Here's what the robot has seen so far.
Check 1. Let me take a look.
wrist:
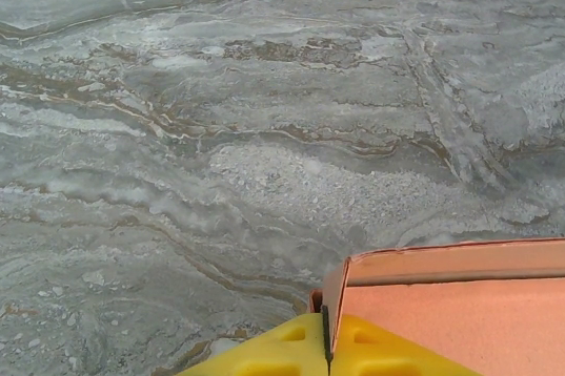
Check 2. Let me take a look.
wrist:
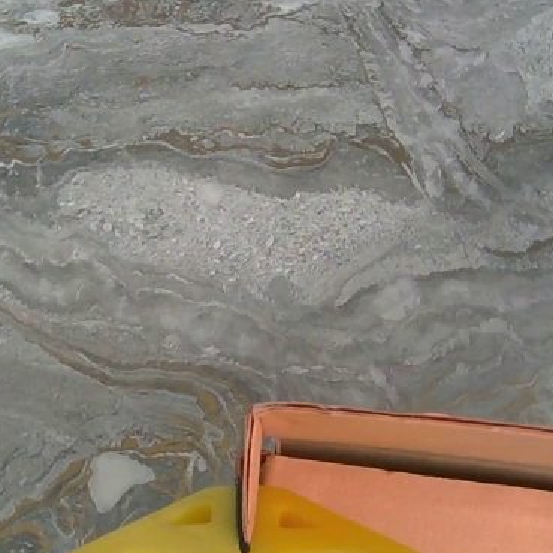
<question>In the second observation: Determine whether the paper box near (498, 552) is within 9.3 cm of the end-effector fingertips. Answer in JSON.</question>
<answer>{"value": true}</answer>
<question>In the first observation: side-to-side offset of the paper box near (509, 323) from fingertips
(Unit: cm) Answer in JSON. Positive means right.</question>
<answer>{"right_cm": 4.5}</answer>
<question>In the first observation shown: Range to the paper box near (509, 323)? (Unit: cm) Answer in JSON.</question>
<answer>{"value_cm": 10.2}</answer>
